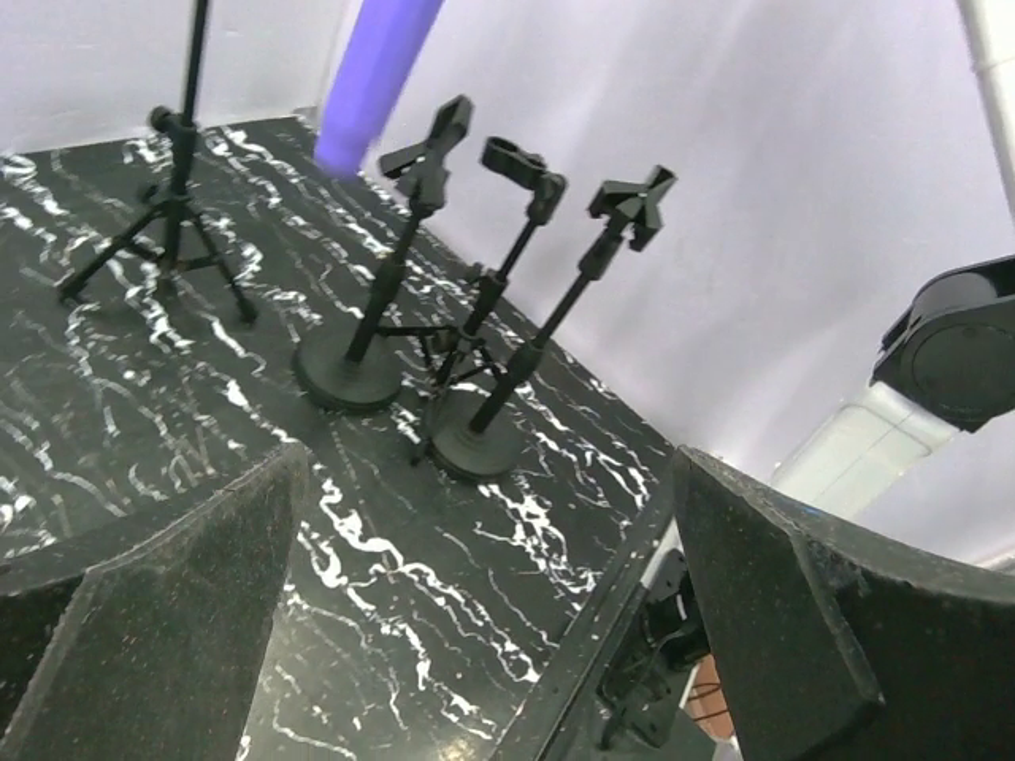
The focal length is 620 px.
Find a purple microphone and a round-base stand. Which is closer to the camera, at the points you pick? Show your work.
Purple microphone: at (392, 27), depth ≈ 28.4 cm
Round-base stand: at (470, 455), depth ≈ 60.8 cm
Depths: 28.4 < 60.8
Answer: purple microphone
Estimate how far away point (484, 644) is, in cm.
50.9
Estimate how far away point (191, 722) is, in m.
0.09
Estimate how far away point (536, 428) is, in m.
0.70
